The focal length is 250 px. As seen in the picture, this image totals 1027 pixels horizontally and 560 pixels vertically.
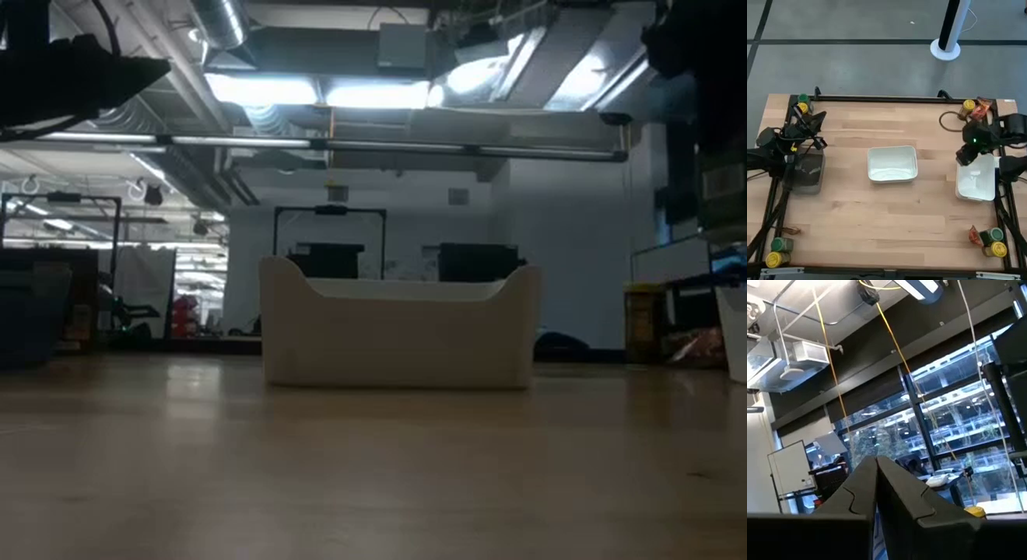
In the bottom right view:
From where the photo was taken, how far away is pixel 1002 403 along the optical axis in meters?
1.152

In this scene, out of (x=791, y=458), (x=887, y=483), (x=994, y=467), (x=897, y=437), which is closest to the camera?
(x=887, y=483)

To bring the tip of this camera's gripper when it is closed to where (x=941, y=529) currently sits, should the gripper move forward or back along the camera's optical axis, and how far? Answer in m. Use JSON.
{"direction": "back", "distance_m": 0.060}

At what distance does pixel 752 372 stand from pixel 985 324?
325.7 centimetres

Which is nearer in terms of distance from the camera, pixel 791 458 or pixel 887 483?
pixel 887 483

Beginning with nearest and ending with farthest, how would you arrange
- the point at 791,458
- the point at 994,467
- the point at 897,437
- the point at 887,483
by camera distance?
the point at 887,483 → the point at 994,467 → the point at 897,437 → the point at 791,458

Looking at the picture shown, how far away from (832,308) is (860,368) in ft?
3.160

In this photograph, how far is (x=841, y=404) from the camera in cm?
405.6

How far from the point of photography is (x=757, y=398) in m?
4.512

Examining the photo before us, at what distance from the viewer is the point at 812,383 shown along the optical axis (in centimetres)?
422.2

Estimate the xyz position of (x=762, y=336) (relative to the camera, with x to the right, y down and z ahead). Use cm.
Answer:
(-165.8, -112.7, 315.7)

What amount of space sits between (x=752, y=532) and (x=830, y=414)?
4.247 metres

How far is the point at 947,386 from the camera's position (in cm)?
344.7

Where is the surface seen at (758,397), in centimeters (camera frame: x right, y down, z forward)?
(-245.5, -44.6, 452.2)

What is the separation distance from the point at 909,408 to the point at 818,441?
56.16 inches

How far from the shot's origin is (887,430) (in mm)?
3769

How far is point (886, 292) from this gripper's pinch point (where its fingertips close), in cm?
346.5

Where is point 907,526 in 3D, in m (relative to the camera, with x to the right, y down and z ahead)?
(0.005, 0.027, 0.065)

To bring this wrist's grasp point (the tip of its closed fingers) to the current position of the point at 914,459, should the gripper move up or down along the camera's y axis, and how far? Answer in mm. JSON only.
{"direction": "down", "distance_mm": 517}

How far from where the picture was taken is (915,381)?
3.612 m

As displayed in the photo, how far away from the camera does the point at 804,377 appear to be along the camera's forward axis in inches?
159.77

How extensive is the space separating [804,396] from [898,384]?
1.753 metres

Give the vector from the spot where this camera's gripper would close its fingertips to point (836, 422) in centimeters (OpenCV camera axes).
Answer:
(-83.4, 2.4, 401.9)

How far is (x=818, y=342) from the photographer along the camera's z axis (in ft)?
12.349

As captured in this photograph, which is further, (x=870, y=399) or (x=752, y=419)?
(x=752, y=419)

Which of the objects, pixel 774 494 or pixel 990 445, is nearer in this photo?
pixel 990 445

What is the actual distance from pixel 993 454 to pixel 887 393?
157.1cm
